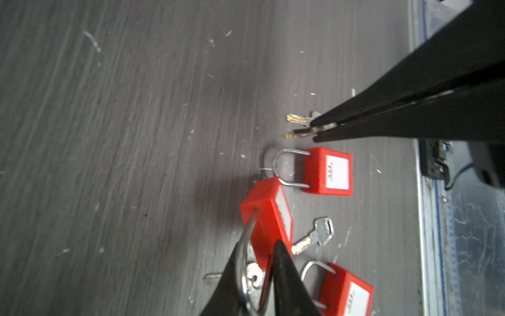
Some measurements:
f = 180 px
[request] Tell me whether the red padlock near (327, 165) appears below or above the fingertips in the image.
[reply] In the image, the red padlock near (327, 165) is above the fingertips.
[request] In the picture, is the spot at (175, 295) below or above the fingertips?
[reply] The spot at (175, 295) appears below the fingertips in the picture.
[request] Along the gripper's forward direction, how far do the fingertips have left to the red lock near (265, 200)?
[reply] That'd be 1.1 centimeters.
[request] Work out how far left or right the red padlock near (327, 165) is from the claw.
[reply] Roughly 6.2 centimeters to the right.
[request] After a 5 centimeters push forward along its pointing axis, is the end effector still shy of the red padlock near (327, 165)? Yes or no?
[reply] Yes.
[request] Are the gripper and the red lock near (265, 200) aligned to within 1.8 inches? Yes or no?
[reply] Yes.
